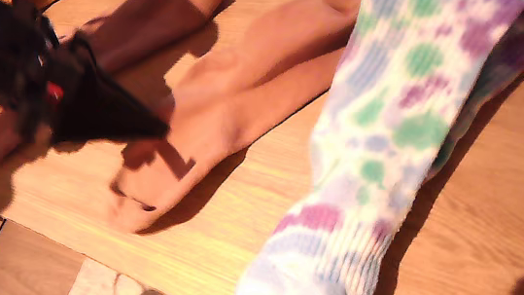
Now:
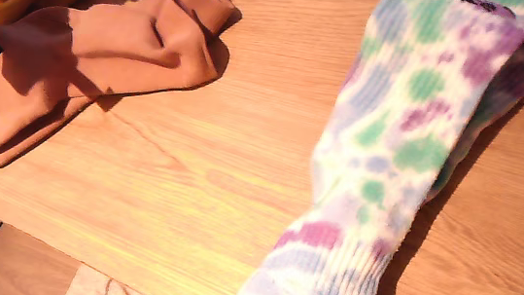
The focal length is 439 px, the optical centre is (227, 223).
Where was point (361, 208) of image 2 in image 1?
[360, 189]
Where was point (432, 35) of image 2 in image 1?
[428, 8]
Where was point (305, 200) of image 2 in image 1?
[304, 183]
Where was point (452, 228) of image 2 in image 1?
[454, 206]
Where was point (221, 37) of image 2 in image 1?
[214, 20]
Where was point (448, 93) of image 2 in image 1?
[447, 68]
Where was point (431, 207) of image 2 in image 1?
[432, 186]
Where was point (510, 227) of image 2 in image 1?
[514, 203]
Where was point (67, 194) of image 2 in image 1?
[65, 186]
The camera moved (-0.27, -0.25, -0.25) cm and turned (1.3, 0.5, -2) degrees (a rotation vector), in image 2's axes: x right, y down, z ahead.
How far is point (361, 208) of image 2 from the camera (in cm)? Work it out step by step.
Match in image 1: (360, 189)
Lens distortion: small
With the camera's turn undone = (360, 189) rotated by (-1.3, -0.5, 2) degrees = (357, 204)
Parallax in x = 357 - 361 = -4 px, too small to triangulate
Estimated depth ≈ 23.5 cm
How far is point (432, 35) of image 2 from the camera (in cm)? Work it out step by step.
Match in image 1: (428, 8)
Lens distortion: small
With the camera's turn undone = (428, 8) rotated by (-1.3, -0.5, 2) degrees = (428, 28)
Parallax in y = 28 - 35 = -7 px, too small to triangulate
Estimated depth ≈ 23.3 cm
